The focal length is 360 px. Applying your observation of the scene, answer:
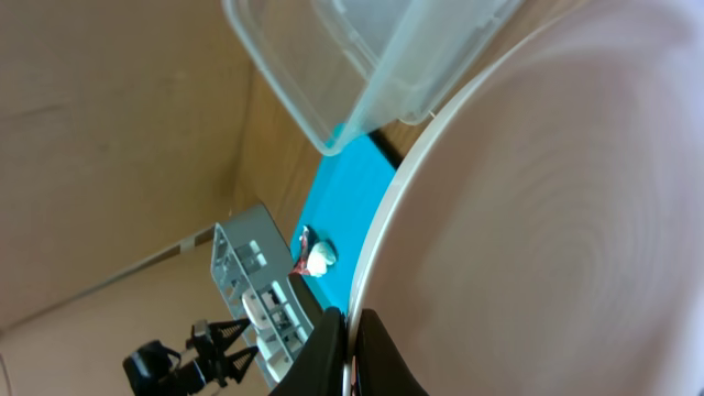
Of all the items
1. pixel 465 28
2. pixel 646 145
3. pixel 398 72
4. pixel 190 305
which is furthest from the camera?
pixel 190 305

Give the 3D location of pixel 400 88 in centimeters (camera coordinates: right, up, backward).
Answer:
(3.7, 7.6, -25.1)

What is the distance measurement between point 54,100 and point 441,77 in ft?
1.454

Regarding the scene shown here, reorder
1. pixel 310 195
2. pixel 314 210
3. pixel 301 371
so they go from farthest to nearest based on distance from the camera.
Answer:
pixel 314 210, pixel 310 195, pixel 301 371

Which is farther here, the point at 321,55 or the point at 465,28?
the point at 321,55

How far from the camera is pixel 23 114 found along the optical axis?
1.351 ft

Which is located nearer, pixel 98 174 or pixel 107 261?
pixel 98 174

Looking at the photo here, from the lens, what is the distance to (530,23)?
22.7 cm

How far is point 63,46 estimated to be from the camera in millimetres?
374

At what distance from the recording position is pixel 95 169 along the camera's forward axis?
558mm

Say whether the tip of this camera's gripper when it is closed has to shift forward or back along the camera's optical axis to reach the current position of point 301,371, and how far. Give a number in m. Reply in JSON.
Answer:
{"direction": "back", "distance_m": 0.033}

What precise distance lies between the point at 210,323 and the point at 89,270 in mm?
394

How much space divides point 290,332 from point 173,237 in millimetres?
488

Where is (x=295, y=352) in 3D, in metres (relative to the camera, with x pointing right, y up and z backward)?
(-0.105, -0.307, -0.700)

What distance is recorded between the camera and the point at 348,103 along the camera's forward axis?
39.7cm

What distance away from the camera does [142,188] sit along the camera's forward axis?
2.241 feet

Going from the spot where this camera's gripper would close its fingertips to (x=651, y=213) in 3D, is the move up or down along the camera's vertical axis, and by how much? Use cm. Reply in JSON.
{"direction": "up", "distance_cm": 2.8}

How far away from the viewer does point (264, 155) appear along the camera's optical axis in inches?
26.74

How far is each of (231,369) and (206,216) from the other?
43.0 centimetres

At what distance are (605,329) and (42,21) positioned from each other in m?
0.508

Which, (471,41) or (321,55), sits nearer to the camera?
(471,41)

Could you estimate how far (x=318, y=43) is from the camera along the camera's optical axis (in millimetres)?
390

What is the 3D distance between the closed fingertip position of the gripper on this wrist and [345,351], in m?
0.011

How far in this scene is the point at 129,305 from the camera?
1.140 meters

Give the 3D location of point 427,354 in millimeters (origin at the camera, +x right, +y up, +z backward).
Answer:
(27, -54, -122)

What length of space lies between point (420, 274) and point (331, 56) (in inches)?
12.85

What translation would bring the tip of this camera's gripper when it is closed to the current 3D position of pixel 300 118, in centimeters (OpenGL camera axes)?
(-3.9, 9.9, -19.8)
